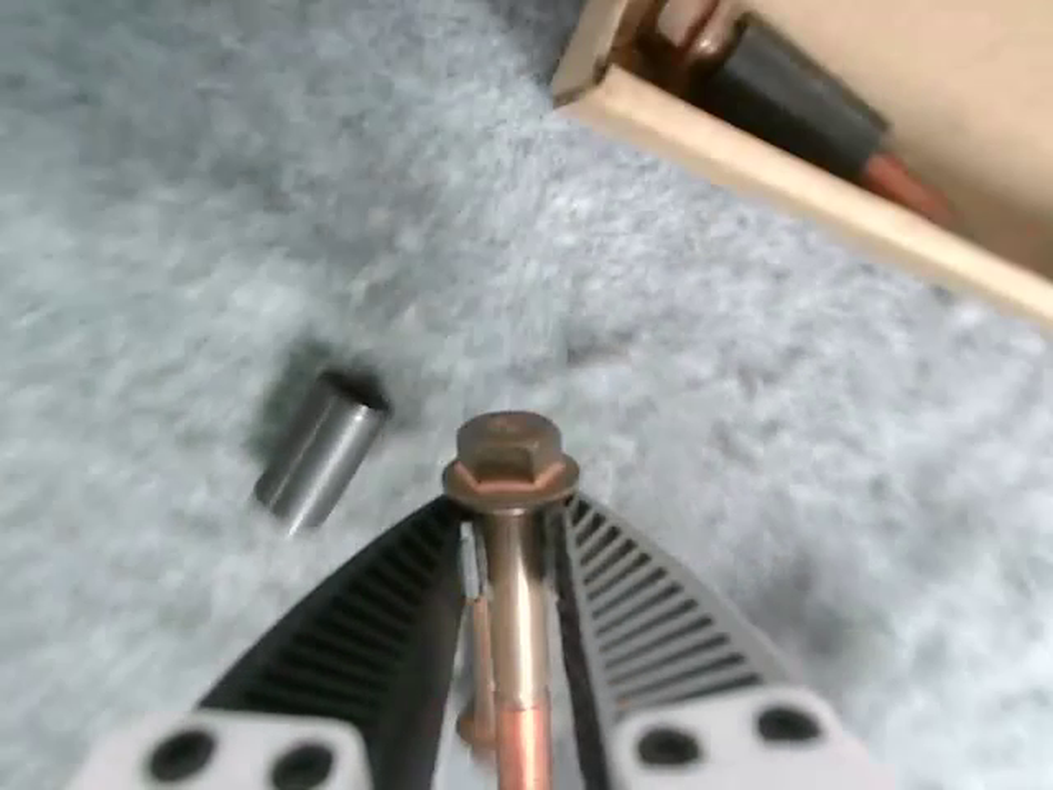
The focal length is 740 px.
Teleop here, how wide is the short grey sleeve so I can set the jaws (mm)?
17 mm
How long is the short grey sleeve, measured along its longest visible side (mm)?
37 mm
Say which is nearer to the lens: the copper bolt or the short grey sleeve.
the copper bolt
